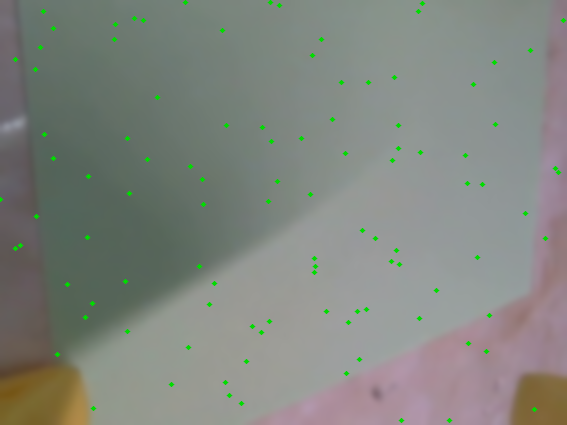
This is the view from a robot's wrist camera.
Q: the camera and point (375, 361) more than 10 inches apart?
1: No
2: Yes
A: 1
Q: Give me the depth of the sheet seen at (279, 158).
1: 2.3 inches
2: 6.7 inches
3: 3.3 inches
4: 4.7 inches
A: 4
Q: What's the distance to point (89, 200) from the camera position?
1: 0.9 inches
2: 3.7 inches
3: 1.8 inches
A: 2
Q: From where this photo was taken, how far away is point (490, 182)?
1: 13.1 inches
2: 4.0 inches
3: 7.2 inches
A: 3
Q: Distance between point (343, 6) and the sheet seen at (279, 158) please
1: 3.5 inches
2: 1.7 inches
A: 2
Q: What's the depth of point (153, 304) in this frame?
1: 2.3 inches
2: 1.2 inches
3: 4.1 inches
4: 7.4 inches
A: 3
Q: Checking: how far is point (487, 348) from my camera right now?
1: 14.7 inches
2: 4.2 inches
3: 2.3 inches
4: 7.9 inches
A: 4
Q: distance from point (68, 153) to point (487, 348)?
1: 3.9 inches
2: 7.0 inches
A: 2
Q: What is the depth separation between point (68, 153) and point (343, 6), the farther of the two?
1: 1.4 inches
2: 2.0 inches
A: 1
